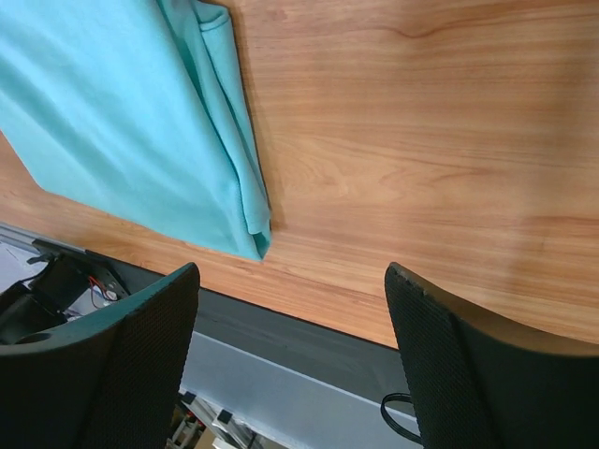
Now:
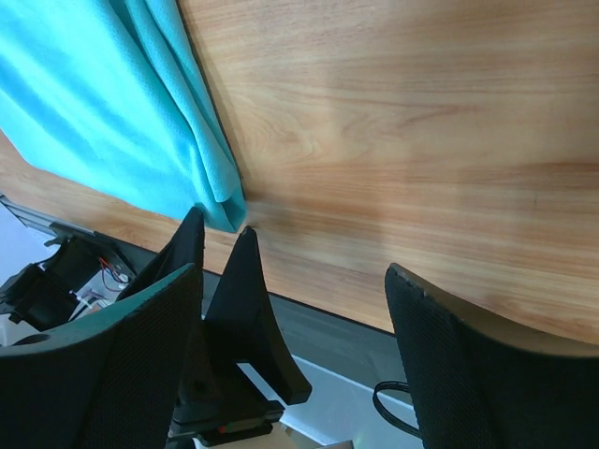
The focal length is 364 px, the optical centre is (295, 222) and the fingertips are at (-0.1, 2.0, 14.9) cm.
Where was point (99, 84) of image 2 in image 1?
[149, 126]
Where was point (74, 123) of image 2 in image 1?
[111, 157]
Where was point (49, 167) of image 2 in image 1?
[63, 192]
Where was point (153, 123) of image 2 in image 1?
[200, 163]
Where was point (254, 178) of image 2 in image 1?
[283, 212]
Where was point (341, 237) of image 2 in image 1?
[361, 265]
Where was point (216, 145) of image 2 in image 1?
[255, 183]
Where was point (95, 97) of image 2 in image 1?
[142, 137]
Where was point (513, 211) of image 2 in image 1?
[523, 251]
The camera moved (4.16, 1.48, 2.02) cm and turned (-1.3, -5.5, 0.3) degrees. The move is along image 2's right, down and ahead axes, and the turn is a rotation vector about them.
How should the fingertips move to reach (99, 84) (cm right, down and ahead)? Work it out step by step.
Same point in image 1: (149, 126)
Lens distortion: small
Without the rotation = (149, 126) rotated by (1.3, 5.5, -0.3) degrees = (187, 121)
Parallax in x = 187 - 99 = 88 px
Pixels from centre = 187 - 295 = -108 px
Depth = (focal length * move right - pixels from centre * move ahead) / parallax = (364 * 4.16 - (-108) * 2.02) / 88 = (1514.24 - (-218.16)) / 88 = 1732.4 / 88 = 19.7 cm
Right of the camera ≈ -10.8 cm
Down from the camera ≈ -7.6 cm
From the fingertips = (right, down, depth) - fingertips = (-10.8, -7.6, 19.7) - (-0.1, 2.0, 14.9) = (-10.7, -9.6, 4.8) cm
Between the fingers? no
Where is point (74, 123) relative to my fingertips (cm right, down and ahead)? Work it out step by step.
Same point in image 1: (111, 157)
Lens distortion: small
Without the rotation = (111, 157) rotated by (1.3, 5.5, -0.3) degrees = (152, 152)
Parallax in x = 152 - 74 = 78 px
Pixels from centre = 152 - 295 = -143 px
Depth = (focal length * move right - pixels from centre * move ahead) / parallax = (364 * 4.16 - (-143) * 2.02) / 78 = (1514.24 - (-288.86)) / 78 = 1803.1 / 78 = 23.1 cm
Right of the camera ≈ -14.2 cm
Down from the camera ≈ -6.4 cm
From the fingertips = (right, down, depth) - fingertips = (-14.2, -6.4, 23.1) - (-0.1, 2.0, 14.9) = (-14.1, -8.4, 8.2) cm
Between the fingers? no
